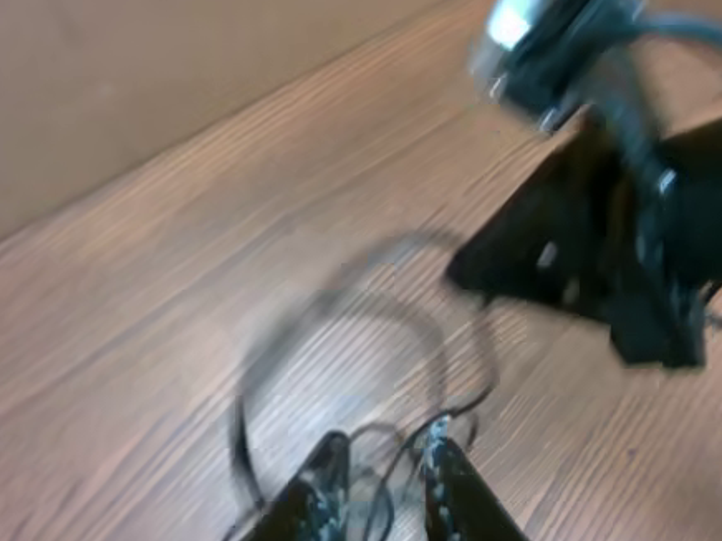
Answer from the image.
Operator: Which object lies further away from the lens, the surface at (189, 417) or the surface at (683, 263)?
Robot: The surface at (189, 417)
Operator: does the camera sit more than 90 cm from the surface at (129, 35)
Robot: No
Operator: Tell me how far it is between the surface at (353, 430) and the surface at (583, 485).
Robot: 22.5 cm
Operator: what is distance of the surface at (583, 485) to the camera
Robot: 49.7 cm
